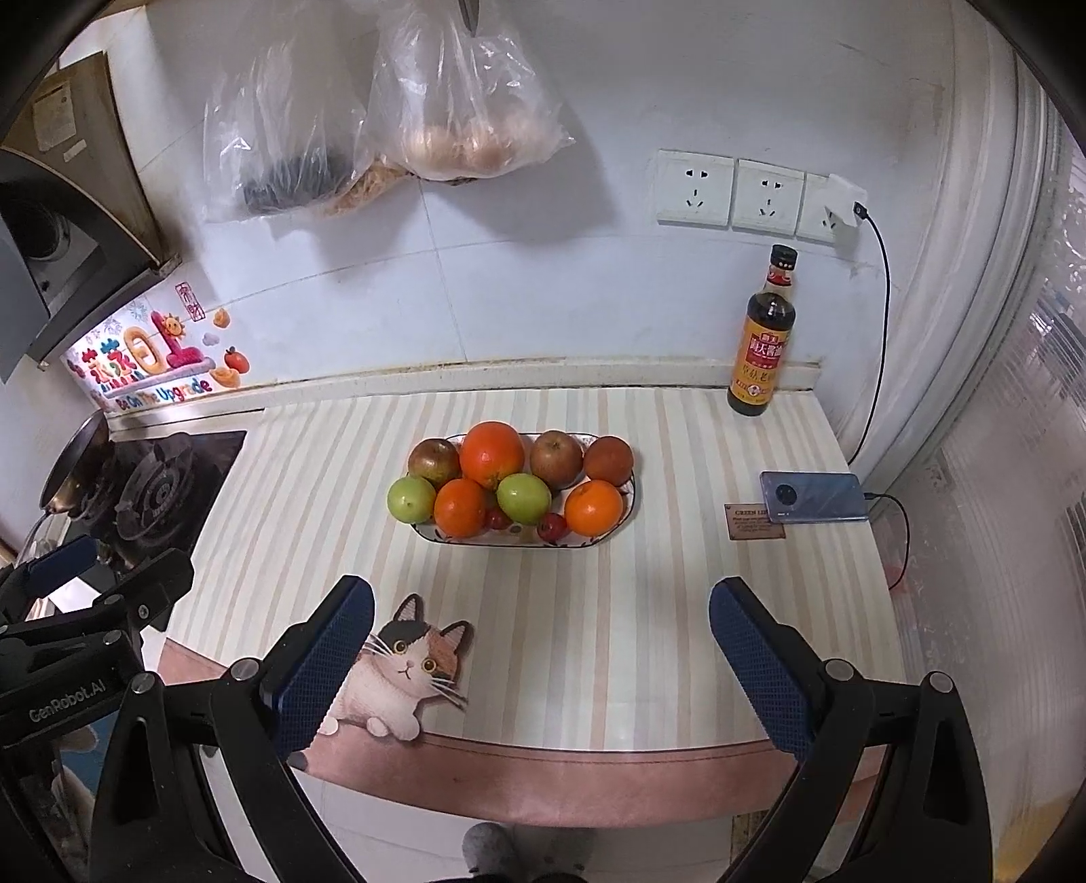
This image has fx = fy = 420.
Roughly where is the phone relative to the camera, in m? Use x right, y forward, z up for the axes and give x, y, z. (0.318, 0.451, -0.045)
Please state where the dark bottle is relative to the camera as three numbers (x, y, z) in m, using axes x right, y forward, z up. (0.274, 0.426, 0.172)
